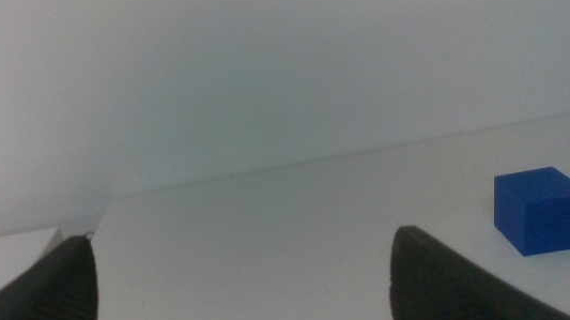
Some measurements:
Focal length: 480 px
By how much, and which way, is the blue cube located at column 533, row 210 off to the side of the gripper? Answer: 23.4 cm right, roughly.
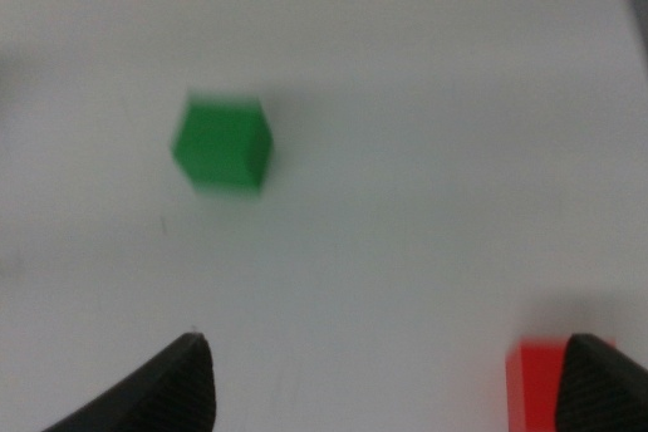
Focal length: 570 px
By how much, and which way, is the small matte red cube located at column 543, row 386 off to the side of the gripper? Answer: 9.0 cm right, roughly.
